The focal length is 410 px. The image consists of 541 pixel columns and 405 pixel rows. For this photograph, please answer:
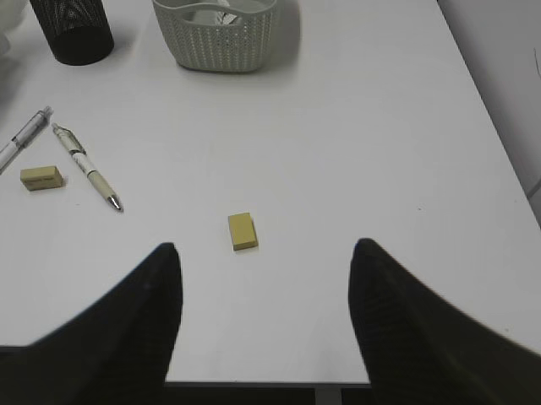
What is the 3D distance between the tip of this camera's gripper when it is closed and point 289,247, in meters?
0.258

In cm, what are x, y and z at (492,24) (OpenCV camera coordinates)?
(28.2, -20.8, 53.6)

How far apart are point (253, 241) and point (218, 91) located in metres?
0.220

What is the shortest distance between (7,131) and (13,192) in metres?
0.092

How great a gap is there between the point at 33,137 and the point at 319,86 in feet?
1.086

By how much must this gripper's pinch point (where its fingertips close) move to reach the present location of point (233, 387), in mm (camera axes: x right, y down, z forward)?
(-28, 125, 191)

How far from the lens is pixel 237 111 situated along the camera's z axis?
1.592 feet

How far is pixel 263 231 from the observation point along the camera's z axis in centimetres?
38.7

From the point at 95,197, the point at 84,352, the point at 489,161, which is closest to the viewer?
the point at 84,352

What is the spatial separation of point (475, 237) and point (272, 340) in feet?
0.693

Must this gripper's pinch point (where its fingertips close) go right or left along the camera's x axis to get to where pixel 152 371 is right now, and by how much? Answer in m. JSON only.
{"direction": "left", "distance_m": 0.025}

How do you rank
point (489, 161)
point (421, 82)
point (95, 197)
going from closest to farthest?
point (95, 197), point (489, 161), point (421, 82)

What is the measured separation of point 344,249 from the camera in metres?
0.377

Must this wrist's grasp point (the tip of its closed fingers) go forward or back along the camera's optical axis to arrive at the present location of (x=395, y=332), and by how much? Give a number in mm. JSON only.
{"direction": "back", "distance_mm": 34}

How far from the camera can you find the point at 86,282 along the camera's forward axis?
354mm

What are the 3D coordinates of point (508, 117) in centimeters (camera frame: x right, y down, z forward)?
(27.6, -8.1, 49.0)

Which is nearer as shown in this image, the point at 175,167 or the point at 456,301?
the point at 456,301

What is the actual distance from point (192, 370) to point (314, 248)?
143 mm

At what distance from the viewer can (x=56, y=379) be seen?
0.199 feet

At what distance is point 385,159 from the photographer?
0.444 m

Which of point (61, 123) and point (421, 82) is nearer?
point (61, 123)

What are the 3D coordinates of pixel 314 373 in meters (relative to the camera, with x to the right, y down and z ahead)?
(0.032, 0.140, 0.313)

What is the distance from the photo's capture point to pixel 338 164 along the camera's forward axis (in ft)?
1.437

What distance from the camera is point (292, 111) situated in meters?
0.487

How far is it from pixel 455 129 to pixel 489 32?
16.7 cm

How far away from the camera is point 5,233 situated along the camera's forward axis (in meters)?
0.381

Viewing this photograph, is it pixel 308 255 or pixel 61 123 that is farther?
pixel 61 123
